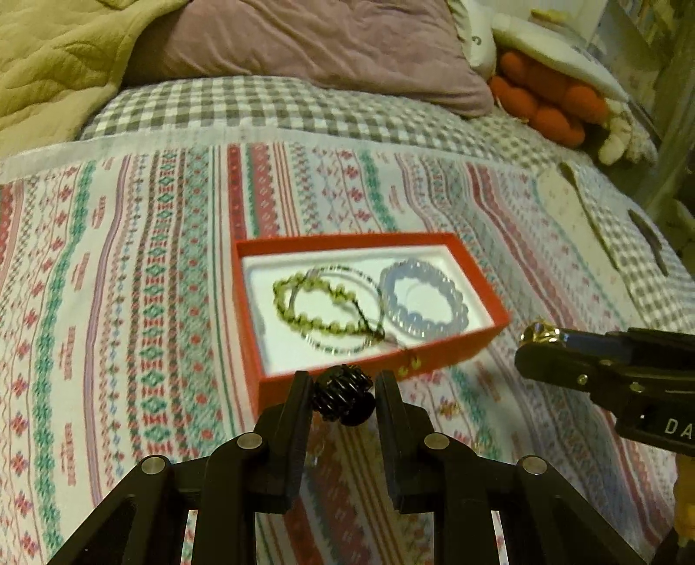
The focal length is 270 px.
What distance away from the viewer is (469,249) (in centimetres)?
31.7

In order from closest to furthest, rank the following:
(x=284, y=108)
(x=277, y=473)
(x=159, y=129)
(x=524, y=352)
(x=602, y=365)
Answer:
(x=277, y=473) < (x=602, y=365) < (x=524, y=352) < (x=159, y=129) < (x=284, y=108)

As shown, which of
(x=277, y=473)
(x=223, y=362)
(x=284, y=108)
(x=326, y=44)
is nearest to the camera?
(x=277, y=473)

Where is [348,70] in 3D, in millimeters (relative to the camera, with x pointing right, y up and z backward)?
(0, 379, -436)

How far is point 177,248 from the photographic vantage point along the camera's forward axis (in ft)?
0.741

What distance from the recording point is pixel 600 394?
3.62 inches

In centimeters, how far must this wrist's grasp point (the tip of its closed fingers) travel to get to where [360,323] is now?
6.4

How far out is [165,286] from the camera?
0.201m

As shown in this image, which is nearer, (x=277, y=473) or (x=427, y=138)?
(x=277, y=473)

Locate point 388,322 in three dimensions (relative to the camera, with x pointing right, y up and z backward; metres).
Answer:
(0.026, -0.020, -0.199)

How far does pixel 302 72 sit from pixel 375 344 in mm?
474

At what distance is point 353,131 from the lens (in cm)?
34.0

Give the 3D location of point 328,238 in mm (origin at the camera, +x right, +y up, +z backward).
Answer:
(-13, 36, -208)

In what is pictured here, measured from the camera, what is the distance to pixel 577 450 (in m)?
0.203

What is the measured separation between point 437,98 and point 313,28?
279mm

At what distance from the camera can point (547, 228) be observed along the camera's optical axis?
14.38 inches

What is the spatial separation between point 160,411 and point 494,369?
255mm

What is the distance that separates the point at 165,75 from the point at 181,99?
19.1 cm

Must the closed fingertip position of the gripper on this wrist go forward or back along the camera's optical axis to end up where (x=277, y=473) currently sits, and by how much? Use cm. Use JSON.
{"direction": "back", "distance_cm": 6.4}

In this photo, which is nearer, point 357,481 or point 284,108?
point 357,481

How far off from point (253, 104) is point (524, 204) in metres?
0.386

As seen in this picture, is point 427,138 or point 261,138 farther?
point 427,138

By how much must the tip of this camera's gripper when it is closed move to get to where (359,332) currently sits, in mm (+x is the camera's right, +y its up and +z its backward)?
(7, 10, -57)

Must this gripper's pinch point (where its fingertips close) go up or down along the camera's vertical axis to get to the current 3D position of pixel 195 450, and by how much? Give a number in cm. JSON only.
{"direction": "down", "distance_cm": 5.8}

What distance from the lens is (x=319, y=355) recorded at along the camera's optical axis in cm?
17.4

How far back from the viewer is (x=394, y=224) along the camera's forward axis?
0.318m

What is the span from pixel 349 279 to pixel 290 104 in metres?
0.257
